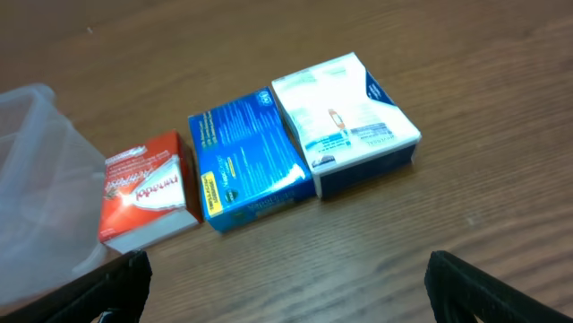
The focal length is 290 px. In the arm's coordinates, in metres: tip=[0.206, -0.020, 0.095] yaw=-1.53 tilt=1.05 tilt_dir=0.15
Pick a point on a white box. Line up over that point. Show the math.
White box: pixel (354, 133)
Spot straight below the gripper: (317, 313)
Offset right in the picture ≈ 0.037 m
Offset up in the picture ≈ 0.109 m
Picture right, in the arm's axes = (cos(yaw), sin(yaw)) = (cos(-1.53), sin(-1.53)) = (0.041, -0.999)
Picture up, in the arm's axes = (-sin(yaw), cos(yaw)) = (0.999, 0.041)
Move = offset right × picture right + offset up × picture up = 0.037 × (0.041, -0.999) + 0.109 × (0.999, 0.041) = (0.110, -0.032) m
Goal = tip + move = (0.206, -0.020) + (0.110, -0.032) = (0.316, -0.052) m
Length of the move = √(0.110² + (-0.032)²) = 0.115 m
Already lined up (within 0.02 m)? 0.115 ≥ 0.02, so no
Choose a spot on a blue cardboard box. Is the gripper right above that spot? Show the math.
Blue cardboard box: pixel (255, 174)
Spot straight below the gripper: (317, 313)
Offset right in the picture ≈ -0.037 m
Offset up in the picture ≈ 0.091 m
Picture right, in the arm's axes = (cos(yaw), sin(yaw)) = (cos(-1.53), sin(-1.53)) = (0.041, -0.999)
Picture up, in the arm's axes = (-sin(yaw), cos(yaw)) = (0.999, 0.041)
Move = offset right × picture right + offset up × picture up = -0.037 × (0.041, -0.999) + 0.091 × (0.999, 0.041) = (0.089, 0.041) m
Goal = tip + move = (0.206, -0.020) + (0.089, 0.041) = (0.295, 0.021) m
Length of the move = √(0.089² + 0.041²) = 0.098 m
Lined up (within 0.02 m)? 0.098 ≥ 0.02, so no
